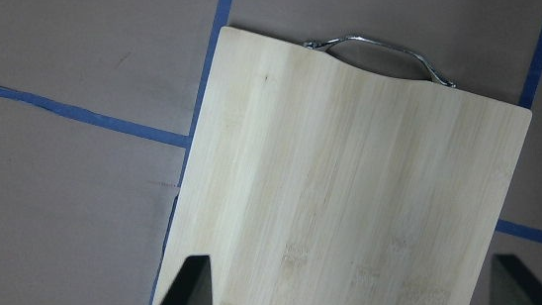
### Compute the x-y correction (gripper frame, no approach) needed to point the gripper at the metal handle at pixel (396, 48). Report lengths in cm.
The in-plane displacement from the gripper axis to the metal handle at pixel (396, 48) amounts to 5.0 centimetres to the right and 7.7 centimetres up.

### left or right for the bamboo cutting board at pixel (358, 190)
Right!

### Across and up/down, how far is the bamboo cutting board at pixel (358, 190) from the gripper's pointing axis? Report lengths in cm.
You'd move 2.2 centimetres to the right and 3.0 centimetres down.

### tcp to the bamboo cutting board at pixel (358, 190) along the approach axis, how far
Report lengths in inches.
7.3 inches in the pointing direction.

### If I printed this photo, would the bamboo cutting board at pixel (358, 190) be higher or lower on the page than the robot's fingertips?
The bamboo cutting board at pixel (358, 190) is higher in the photo.

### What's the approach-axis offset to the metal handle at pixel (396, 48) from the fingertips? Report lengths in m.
The metal handle at pixel (396, 48): 0.198 metres.

